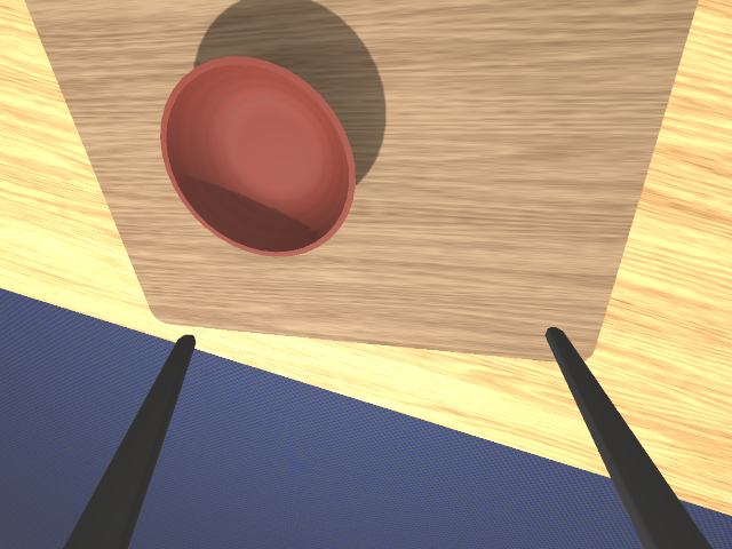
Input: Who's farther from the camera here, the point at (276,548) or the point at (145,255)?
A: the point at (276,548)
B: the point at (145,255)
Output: A
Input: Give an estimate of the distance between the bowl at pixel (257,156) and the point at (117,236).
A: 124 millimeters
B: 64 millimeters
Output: A
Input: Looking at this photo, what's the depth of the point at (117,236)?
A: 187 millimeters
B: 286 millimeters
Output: B
